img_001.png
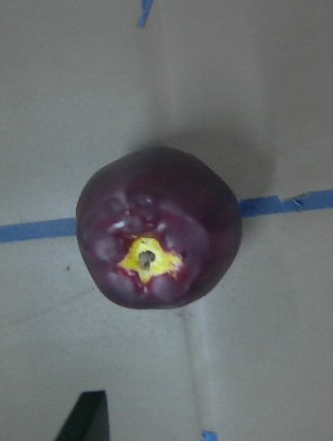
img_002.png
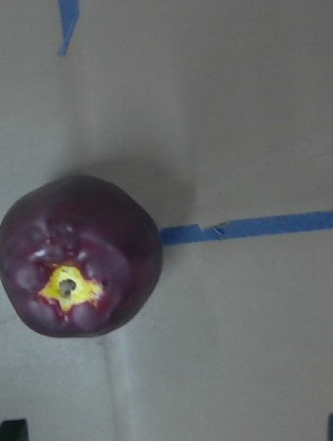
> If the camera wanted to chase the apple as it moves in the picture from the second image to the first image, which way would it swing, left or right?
right
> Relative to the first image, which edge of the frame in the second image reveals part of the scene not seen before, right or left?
right
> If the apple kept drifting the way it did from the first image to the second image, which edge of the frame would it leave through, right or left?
left
